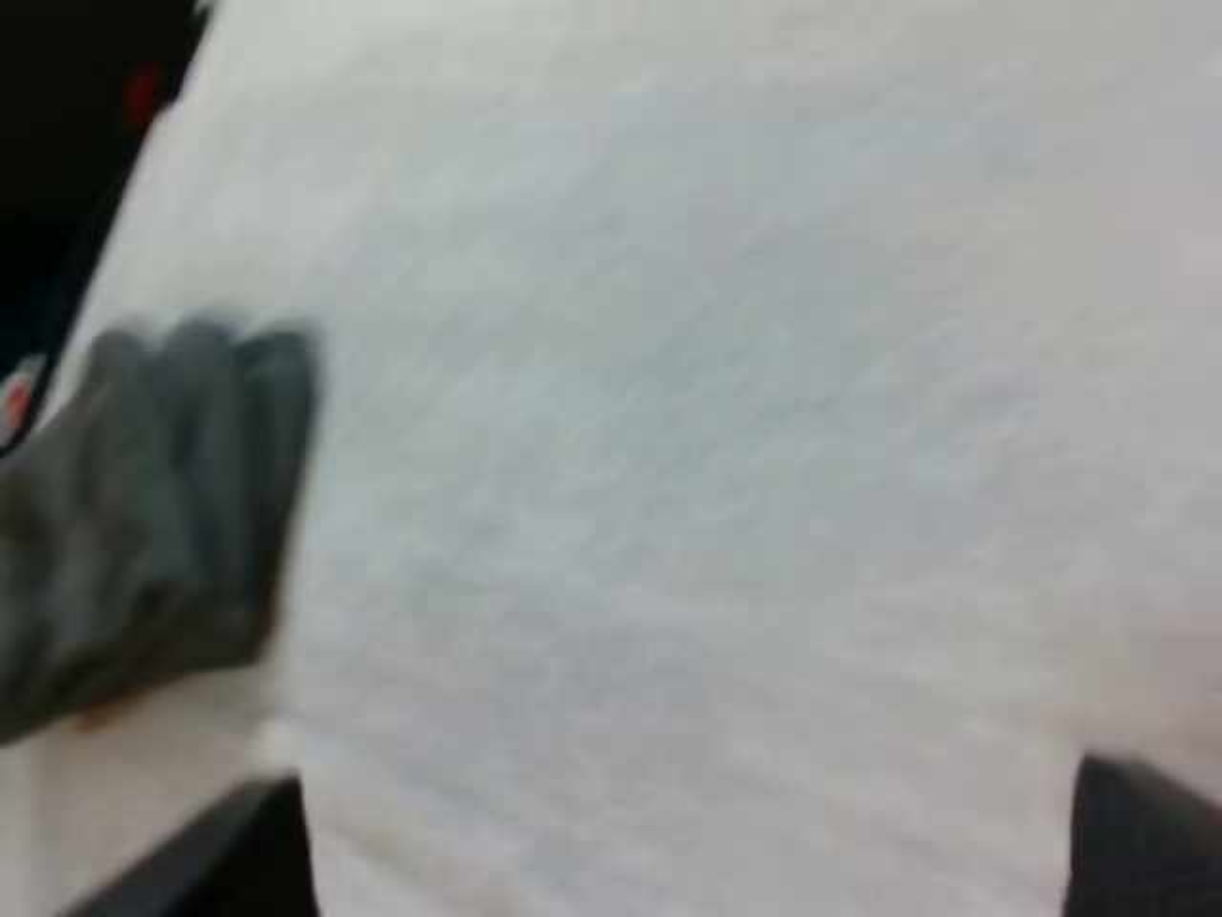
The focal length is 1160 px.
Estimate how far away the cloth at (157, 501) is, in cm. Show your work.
True span: about 15.1 cm
Opposite edges: (157, 352), (157, 684)
Span in pixels = 684 - 352 = 332 px
Depth = focal length * true span / span in pixels = 1160 * 15.1 / 332 = 52.8 cm
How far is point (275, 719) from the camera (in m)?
0.50
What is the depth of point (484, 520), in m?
0.46
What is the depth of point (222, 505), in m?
0.50
